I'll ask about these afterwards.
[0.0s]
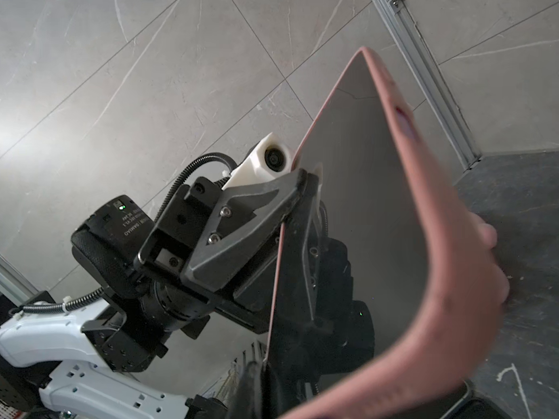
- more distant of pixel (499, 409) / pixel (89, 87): pixel (89, 87)
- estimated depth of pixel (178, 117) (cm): 62.1
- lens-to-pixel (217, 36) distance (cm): 61.7
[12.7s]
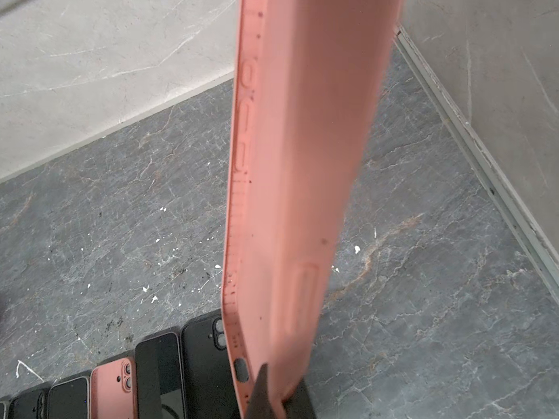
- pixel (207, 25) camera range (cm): 47.9
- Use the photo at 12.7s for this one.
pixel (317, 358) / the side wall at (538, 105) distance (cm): 39.1
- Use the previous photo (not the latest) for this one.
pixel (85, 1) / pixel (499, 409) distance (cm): 90.8
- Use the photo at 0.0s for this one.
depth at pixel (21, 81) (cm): 57.1
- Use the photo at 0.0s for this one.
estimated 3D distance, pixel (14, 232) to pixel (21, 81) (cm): 29.7
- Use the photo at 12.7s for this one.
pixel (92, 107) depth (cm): 54.5
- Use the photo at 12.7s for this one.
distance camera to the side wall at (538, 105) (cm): 32.2
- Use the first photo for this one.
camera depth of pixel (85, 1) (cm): 57.3
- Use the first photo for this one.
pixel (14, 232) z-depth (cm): 59.8
